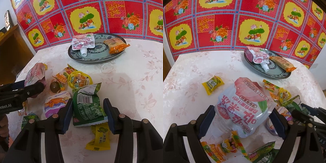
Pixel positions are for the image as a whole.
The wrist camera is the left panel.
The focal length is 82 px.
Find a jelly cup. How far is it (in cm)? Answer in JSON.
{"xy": [79, 79], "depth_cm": 15.1}
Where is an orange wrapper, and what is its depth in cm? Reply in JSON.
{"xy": [62, 78], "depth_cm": 16.0}
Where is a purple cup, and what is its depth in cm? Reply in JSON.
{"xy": [55, 106], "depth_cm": 12.8}
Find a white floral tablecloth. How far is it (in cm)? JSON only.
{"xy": [149, 83], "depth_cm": 12.7}
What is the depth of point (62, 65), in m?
0.22
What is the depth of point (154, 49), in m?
0.18
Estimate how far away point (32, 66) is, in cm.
28.6
